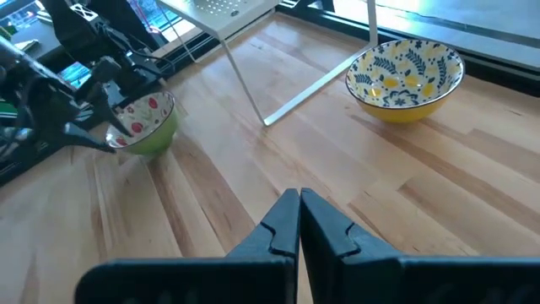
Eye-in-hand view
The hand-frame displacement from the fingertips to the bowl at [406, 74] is 15.5 cm right, 2.7 cm up and 26.4 cm forward.
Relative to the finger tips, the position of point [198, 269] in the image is lower.
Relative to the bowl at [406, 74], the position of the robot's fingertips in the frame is lower.
